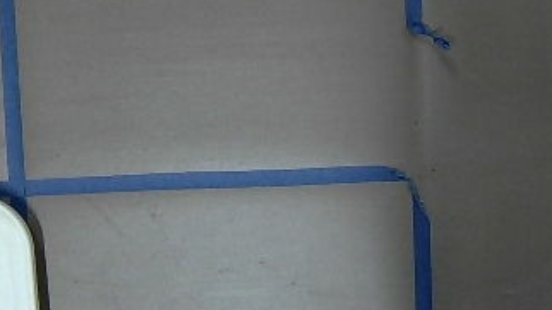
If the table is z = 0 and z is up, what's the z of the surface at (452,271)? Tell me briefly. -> It's 0 millimetres up.
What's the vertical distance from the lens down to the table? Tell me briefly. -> It's 471 millimetres up.
